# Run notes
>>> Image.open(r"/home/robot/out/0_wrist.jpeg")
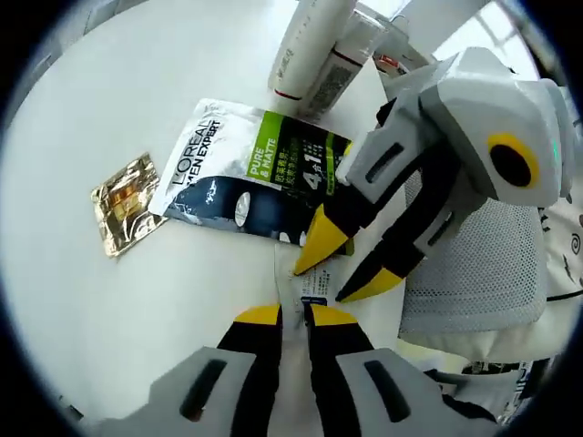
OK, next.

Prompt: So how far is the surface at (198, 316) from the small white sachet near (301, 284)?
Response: 2.9 in.

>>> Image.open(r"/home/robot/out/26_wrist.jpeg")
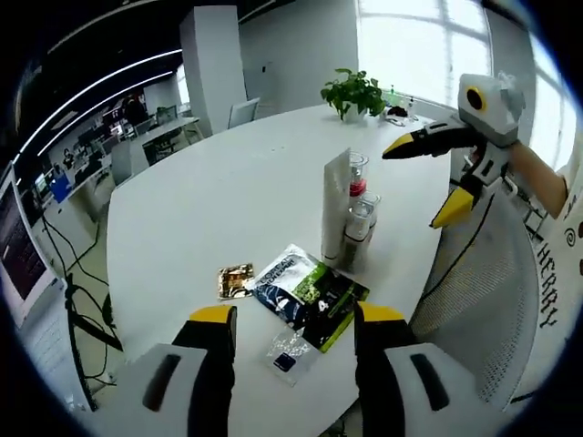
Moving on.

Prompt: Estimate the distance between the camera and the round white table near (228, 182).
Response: 21.4 in.

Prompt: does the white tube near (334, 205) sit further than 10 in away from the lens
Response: No.

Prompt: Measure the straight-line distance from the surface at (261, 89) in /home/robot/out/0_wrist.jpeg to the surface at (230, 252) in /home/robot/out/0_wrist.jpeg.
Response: 6.7 in.

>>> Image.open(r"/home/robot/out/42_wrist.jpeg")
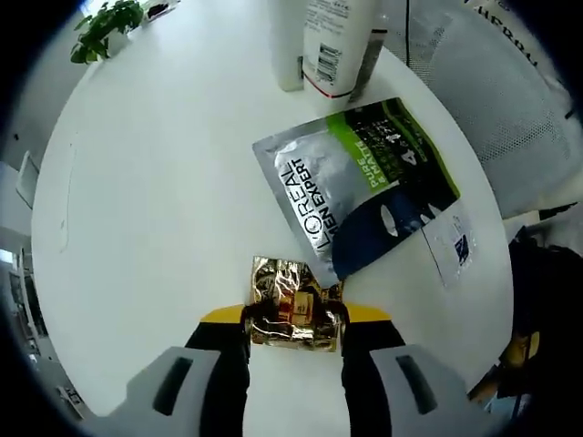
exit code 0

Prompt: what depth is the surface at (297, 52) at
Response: 4.3 in.

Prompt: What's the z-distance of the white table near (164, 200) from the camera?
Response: 5.4 in.

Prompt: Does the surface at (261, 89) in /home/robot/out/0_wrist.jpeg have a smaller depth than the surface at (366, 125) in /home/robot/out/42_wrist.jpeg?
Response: No.

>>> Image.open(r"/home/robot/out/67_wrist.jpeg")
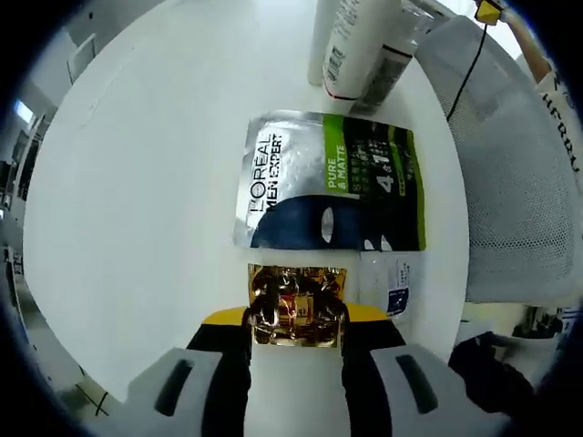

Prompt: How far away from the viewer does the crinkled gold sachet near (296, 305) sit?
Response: 4.4 in.

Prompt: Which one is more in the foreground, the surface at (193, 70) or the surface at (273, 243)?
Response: The surface at (273, 243).

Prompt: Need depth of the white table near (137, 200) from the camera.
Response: 5.2 in.

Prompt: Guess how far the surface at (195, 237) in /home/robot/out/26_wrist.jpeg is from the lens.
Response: 14.9 in.

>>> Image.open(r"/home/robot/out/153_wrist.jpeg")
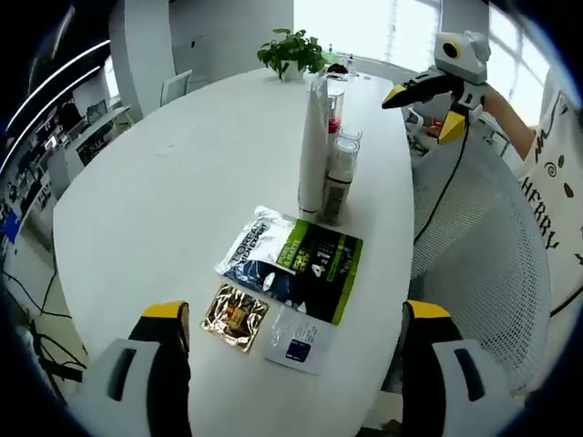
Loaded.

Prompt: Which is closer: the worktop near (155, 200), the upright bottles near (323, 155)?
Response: The upright bottles.

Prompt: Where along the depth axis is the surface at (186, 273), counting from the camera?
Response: 8.6 in.

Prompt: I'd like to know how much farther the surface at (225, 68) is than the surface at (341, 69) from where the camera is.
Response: 37.3 in.

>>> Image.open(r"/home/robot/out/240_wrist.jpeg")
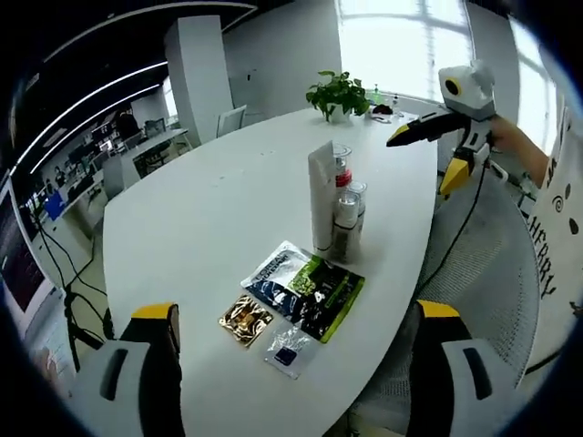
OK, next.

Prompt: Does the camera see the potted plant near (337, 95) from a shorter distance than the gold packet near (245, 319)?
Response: No.

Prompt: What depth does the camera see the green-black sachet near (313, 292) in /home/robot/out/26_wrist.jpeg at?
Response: 10.6 in.

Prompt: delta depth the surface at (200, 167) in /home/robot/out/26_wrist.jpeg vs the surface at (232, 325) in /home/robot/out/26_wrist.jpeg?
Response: 22.4 in.

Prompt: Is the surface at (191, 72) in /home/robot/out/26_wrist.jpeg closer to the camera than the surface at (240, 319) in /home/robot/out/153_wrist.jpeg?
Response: No.

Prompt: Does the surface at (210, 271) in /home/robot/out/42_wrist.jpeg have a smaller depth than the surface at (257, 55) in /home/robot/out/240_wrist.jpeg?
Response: Yes.

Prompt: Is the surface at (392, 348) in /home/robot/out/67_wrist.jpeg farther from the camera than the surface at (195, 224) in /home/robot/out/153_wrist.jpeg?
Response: No.

